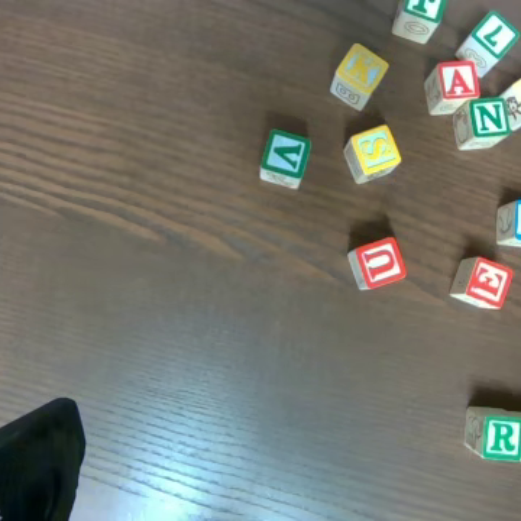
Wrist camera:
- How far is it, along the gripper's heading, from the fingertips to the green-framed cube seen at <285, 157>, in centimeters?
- 25.9 cm.
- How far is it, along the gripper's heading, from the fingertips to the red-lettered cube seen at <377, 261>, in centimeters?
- 22.7 cm.
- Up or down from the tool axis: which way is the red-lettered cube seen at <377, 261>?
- It's down in the gripper's frame.
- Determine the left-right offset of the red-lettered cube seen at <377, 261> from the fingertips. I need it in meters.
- Should be 0.049 m right.
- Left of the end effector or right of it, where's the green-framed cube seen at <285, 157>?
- Going by the photo, left.
